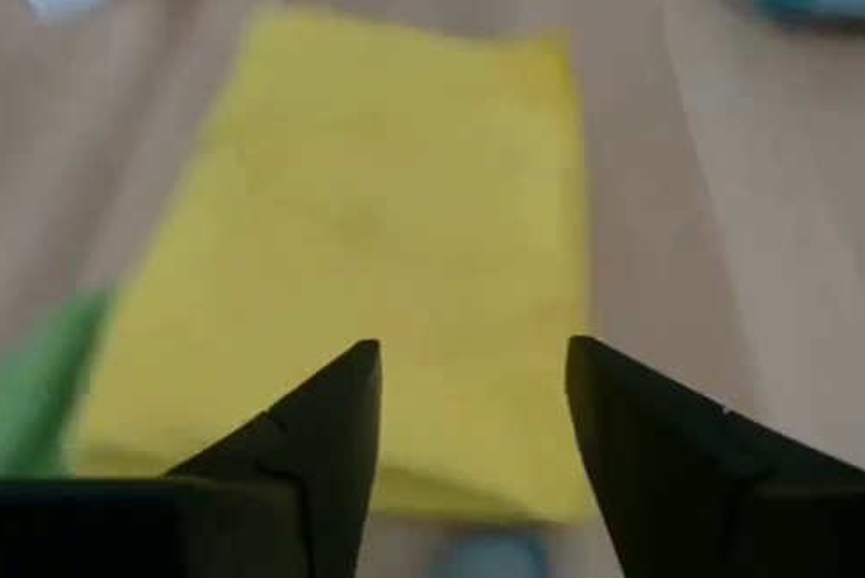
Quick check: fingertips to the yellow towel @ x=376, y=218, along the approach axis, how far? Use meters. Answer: 0.096 m
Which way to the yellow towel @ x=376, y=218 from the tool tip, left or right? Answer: left
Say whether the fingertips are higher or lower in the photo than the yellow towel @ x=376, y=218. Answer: lower
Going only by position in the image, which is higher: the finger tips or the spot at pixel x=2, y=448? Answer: the finger tips
